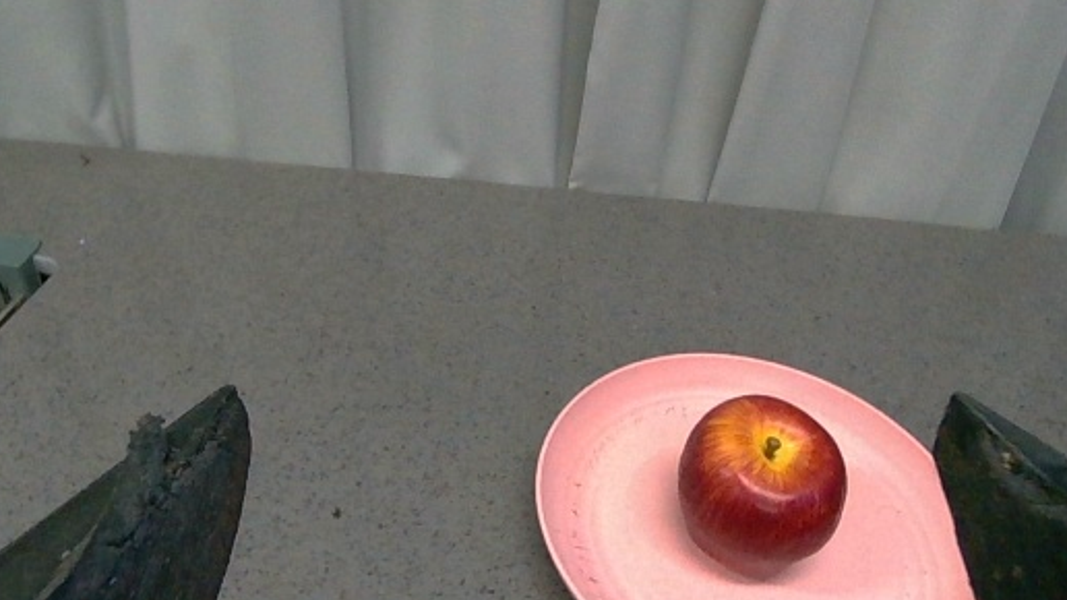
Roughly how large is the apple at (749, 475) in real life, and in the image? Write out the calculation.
True span ≈ 7.9 cm
Endpoints: (697, 423), (821, 547)
Span in the image = √((821 − 697)² + (547 − 423)²) = 175 px
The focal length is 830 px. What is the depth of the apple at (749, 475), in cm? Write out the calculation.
Distance from the camera = focal length × true span / span in the image = 830 × 7.9 / 175 = 37.5 cm
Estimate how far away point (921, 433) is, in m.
0.52
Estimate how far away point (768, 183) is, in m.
0.74
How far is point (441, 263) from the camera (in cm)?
64.5
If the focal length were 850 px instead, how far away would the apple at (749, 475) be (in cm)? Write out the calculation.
Distance from the camera = focal length × true span / span in the image = 850 × 7.9 / 175 = 38.4 cm
